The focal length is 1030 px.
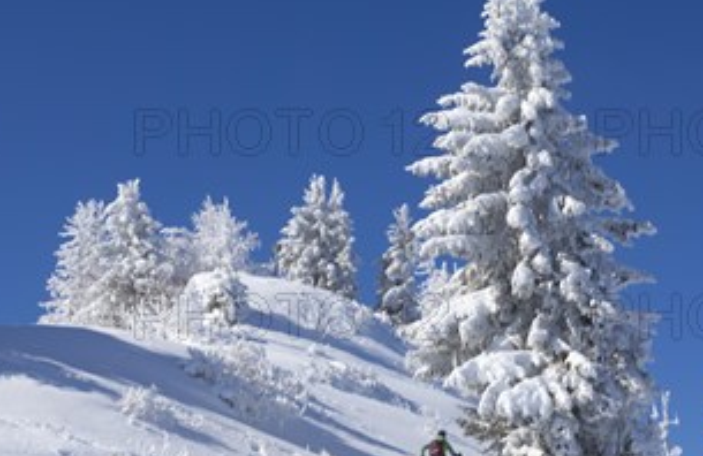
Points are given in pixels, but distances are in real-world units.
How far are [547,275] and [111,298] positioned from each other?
36.0 m

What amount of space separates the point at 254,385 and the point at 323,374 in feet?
20.9

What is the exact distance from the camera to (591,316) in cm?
1984

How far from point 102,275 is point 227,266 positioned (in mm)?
10147

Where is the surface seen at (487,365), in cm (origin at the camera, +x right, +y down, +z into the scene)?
(254, 255, 1931)

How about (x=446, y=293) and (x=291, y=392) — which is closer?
(x=446, y=293)

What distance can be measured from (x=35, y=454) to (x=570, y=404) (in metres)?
10.3

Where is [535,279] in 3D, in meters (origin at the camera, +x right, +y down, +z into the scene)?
(3.61, 1.01, 20.21)

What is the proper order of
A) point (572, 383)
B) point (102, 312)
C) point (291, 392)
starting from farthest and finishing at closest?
point (102, 312) > point (291, 392) > point (572, 383)

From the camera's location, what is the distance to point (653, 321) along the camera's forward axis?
20.1 meters

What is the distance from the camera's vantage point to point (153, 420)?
2427 cm

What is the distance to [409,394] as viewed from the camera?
3727 cm

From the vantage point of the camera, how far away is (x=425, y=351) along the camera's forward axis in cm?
2144

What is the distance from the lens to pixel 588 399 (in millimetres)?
18897

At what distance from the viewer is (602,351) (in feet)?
65.6

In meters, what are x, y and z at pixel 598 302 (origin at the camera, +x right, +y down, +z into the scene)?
(4.67, 1.42, 19.56)

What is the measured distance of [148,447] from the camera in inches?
884

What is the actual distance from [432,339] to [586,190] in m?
4.39

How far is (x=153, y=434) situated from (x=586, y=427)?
9.75 m

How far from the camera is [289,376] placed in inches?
1282

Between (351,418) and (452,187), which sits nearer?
(452,187)

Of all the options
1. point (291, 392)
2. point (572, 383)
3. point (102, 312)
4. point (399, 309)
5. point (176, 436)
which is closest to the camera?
point (572, 383)

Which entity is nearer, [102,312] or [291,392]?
[291,392]
